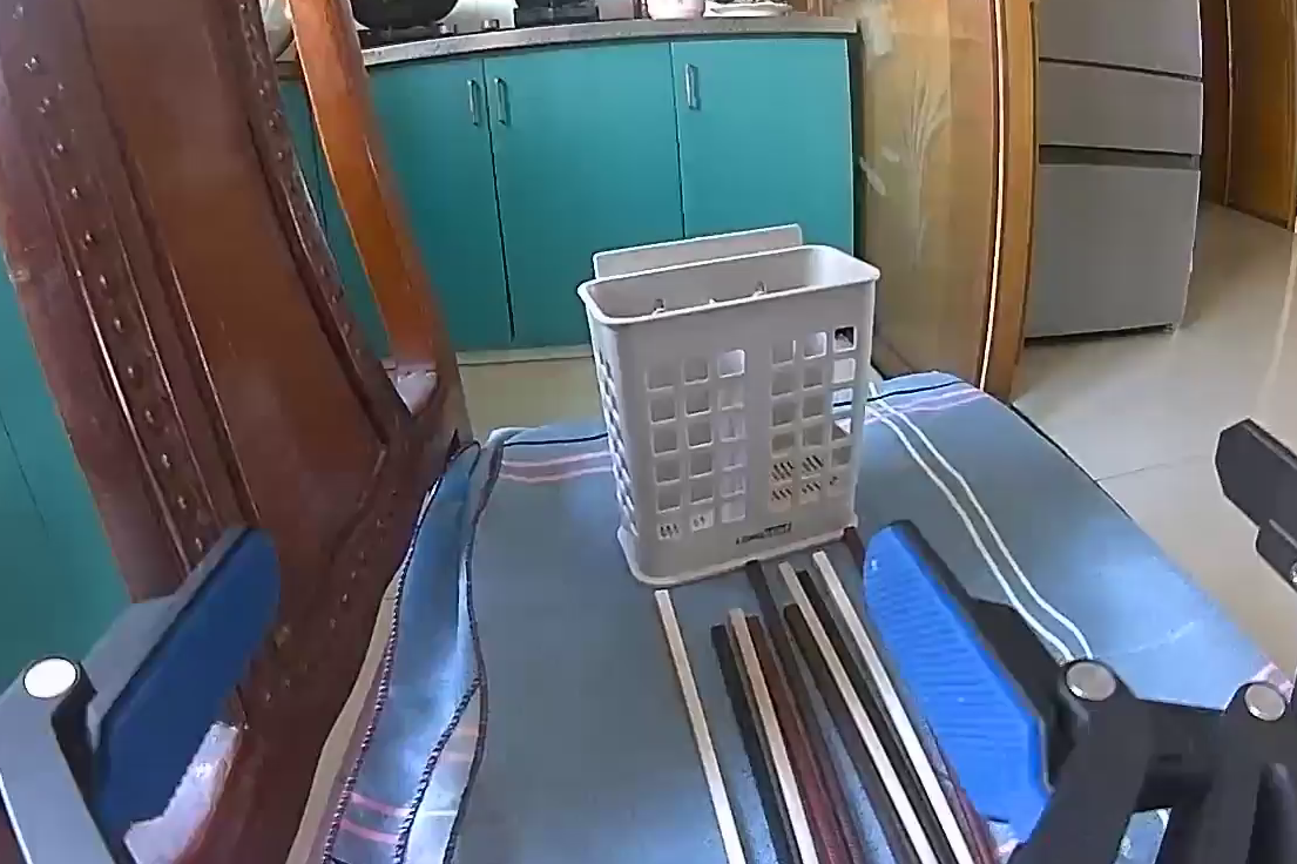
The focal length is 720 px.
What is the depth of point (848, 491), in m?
0.376
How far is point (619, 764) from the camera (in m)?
0.259
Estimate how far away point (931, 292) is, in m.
1.278
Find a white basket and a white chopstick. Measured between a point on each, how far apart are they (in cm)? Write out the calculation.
White basket: pixel (733, 357), depth ~ 33.4 cm
White chopstick: pixel (674, 638), depth ~ 33.0 cm
Difference across the image ~ 14.1 cm
Depth difference = 33.4 - 33.0 = 0.4 cm
Total distance = sqrt(difference across the image**2 + depth difference**2) = sqrt(14.1**2 + 0.4**2) = 14.1 cm
